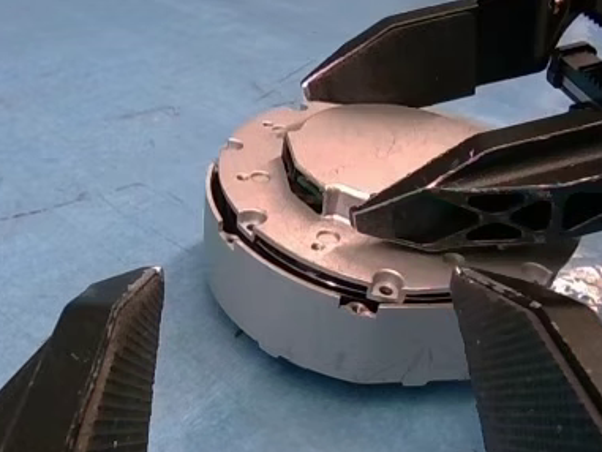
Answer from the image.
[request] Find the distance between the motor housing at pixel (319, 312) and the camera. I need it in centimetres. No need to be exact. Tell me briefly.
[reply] Approximately 14 cm.
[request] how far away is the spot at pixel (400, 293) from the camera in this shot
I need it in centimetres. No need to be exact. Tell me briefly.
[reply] I'd say 13 cm.
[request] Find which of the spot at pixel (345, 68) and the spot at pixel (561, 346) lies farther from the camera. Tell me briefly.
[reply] The spot at pixel (345, 68) is further.
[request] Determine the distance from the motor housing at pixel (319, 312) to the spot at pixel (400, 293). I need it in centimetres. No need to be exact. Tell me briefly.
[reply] They're about 2 cm apart.
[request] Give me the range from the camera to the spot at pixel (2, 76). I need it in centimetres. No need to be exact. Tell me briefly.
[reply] Roughly 30 cm from the viewpoint.
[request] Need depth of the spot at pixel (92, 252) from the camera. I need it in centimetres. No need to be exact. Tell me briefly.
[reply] Approximately 19 cm.
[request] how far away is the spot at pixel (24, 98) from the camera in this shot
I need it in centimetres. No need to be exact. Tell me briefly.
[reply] I'd say 28 cm.
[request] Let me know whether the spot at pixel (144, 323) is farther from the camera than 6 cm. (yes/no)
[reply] yes
